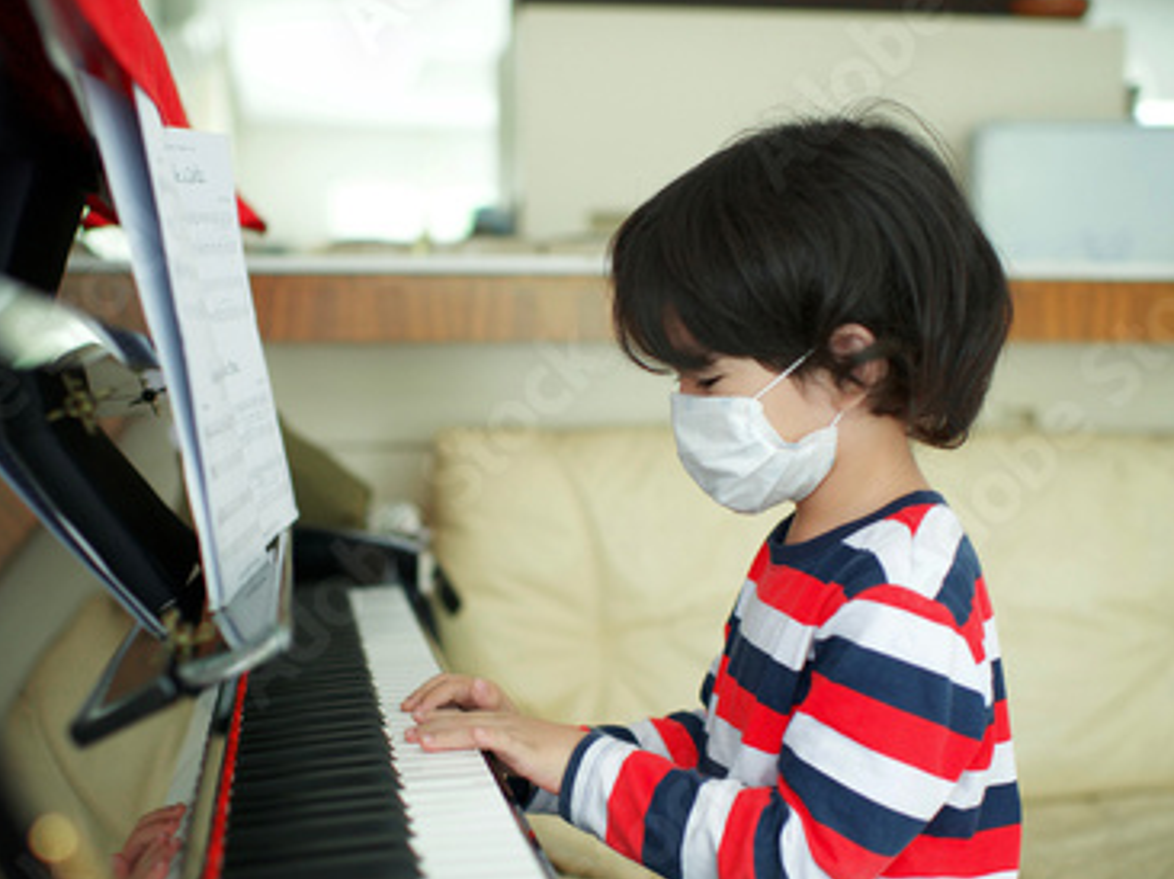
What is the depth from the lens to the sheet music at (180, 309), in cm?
58.3
